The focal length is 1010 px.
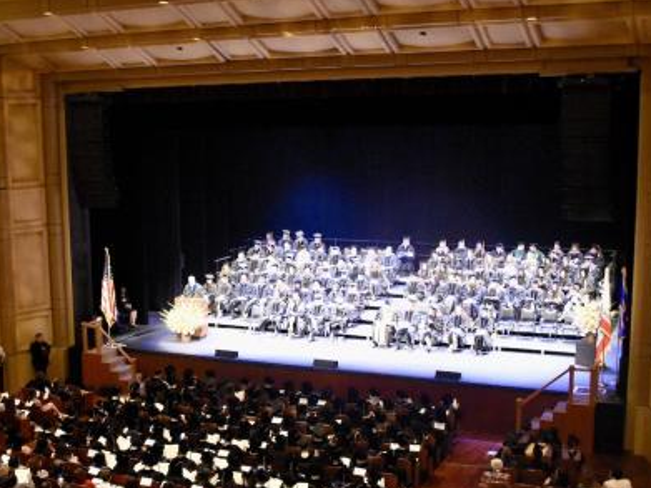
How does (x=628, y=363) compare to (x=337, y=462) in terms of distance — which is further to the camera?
(x=628, y=363)

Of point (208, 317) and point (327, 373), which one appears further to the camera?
point (208, 317)

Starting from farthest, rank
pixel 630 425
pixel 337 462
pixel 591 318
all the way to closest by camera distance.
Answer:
pixel 591 318 > pixel 630 425 > pixel 337 462

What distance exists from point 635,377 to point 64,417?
8.55 m

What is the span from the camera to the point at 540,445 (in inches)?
504

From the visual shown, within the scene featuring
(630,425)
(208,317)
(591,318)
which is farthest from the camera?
(208,317)

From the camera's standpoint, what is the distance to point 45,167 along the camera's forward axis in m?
19.5

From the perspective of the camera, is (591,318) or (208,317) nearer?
(591,318)

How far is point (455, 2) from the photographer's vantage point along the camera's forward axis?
46.9 ft

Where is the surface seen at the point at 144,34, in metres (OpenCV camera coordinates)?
(-2.96, -3.41, 16.57)

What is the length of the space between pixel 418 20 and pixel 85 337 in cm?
897

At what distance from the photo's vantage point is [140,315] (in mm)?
21734

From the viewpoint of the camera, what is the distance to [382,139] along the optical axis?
21520 millimetres

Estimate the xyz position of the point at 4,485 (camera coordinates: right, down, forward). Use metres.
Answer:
(-3.76, 2.82, 11.51)

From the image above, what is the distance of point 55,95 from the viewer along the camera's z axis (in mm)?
19362

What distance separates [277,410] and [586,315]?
20.8ft

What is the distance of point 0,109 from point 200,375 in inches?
241

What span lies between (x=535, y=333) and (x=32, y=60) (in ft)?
34.5

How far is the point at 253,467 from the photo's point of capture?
40.6 ft

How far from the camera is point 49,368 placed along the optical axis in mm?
19343

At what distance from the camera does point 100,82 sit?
1889 centimetres

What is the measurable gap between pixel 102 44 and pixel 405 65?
5.08 meters

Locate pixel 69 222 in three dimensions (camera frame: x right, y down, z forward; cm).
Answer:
(-505, -43, 1974)
